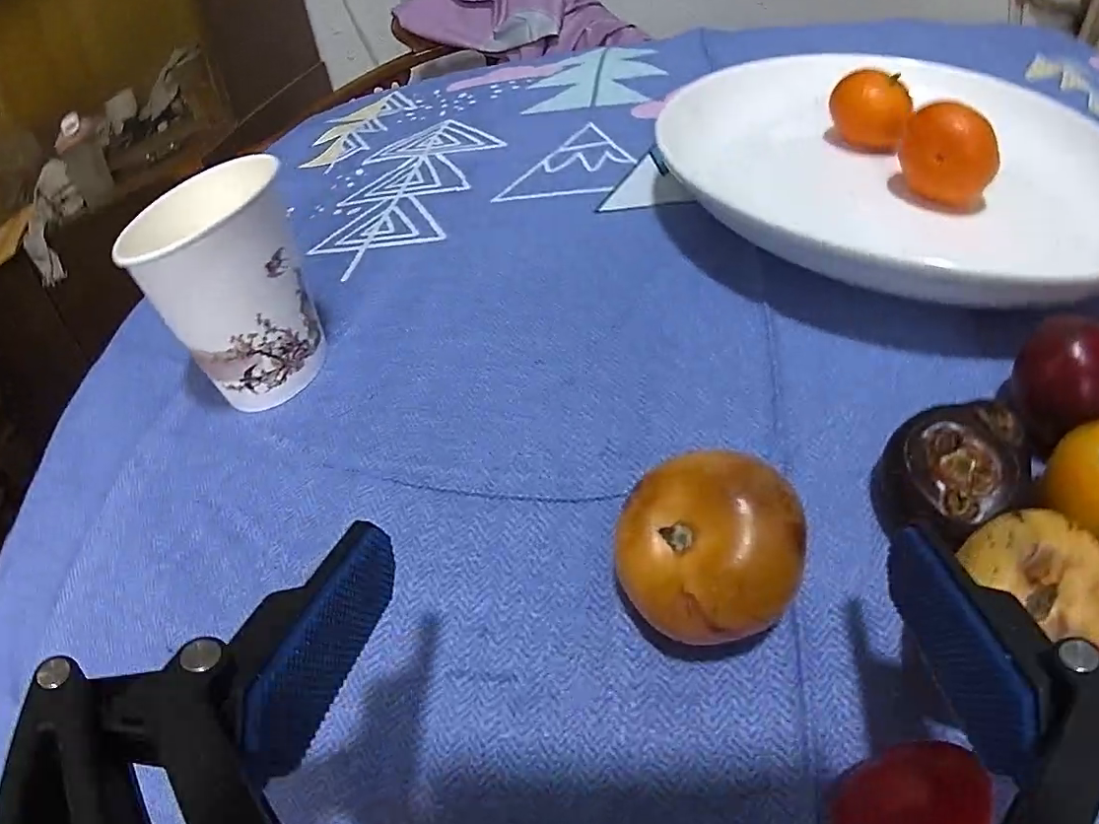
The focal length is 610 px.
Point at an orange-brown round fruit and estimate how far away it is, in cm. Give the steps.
Location: (711, 530)
Opposite edges: (615, 548), (804, 548)
Apparent size = 804 - 615 = 189 px
Actual size ≈ 4.1 cm
Distance = focal length · actual size / apparent size = 610 · 4.1 / 189 = 13.2 cm
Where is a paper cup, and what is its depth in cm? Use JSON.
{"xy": [213, 254], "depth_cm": 16.3}
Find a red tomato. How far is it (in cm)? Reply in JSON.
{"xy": [914, 811], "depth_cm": 7.8}
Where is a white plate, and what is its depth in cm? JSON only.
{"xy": [1072, 215], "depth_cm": 23.7}
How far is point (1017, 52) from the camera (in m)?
0.443
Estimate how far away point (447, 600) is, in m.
0.147
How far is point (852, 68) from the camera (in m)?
0.338
